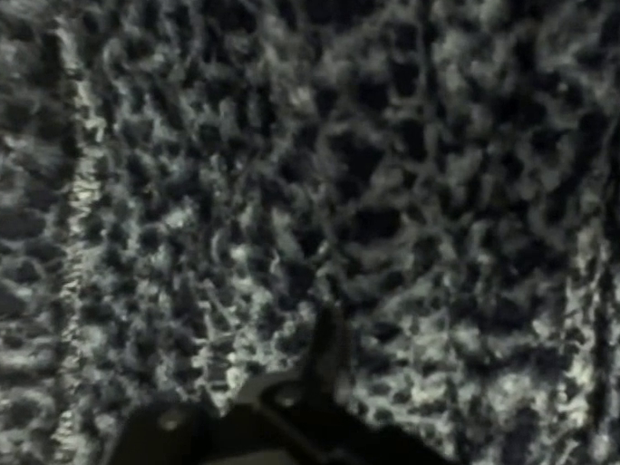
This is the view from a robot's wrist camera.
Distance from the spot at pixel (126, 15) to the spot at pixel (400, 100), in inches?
3.1 in

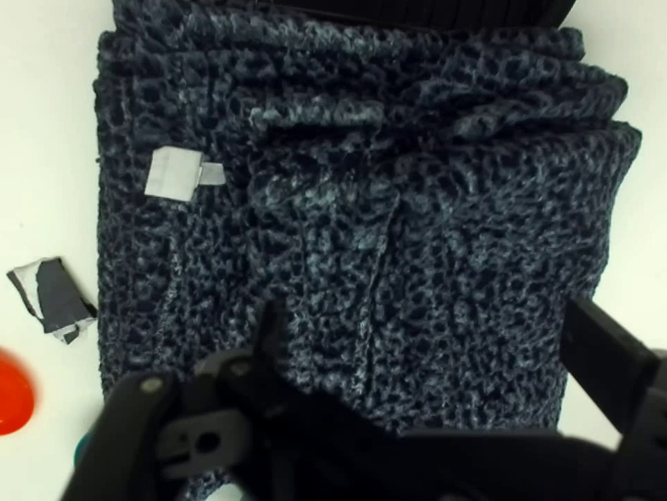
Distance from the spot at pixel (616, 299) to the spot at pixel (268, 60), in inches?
14.4 in

